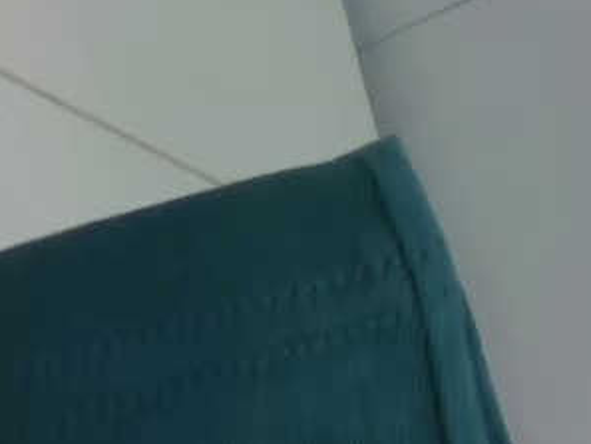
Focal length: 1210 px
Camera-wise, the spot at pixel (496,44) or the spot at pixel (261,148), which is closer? The spot at pixel (261,148).
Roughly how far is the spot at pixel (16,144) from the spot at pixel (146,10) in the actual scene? About 15.6 cm.
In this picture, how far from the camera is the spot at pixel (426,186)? About 80.9 cm.
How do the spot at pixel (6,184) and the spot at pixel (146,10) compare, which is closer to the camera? The spot at pixel (6,184).
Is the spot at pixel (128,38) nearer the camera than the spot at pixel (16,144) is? No.
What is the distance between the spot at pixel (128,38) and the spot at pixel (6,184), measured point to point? About 14.2 cm.
